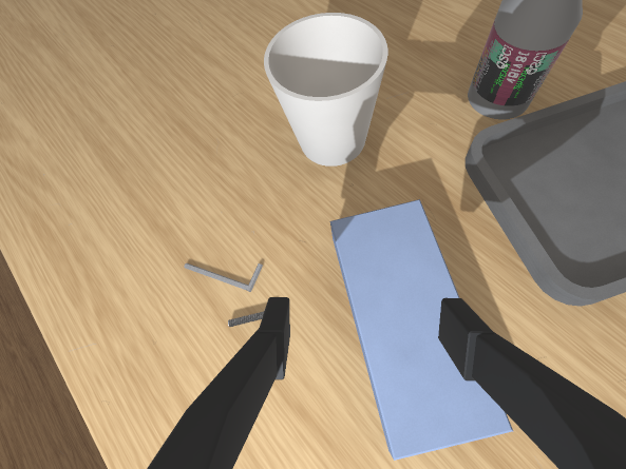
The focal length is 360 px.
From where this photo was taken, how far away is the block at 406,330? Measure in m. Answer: 0.194 meters.
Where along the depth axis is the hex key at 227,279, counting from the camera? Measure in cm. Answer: 24.9 centimeters.
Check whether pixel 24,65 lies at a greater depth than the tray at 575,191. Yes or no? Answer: Yes.
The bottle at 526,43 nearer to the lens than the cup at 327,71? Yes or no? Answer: Yes.
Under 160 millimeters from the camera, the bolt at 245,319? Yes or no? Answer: No.
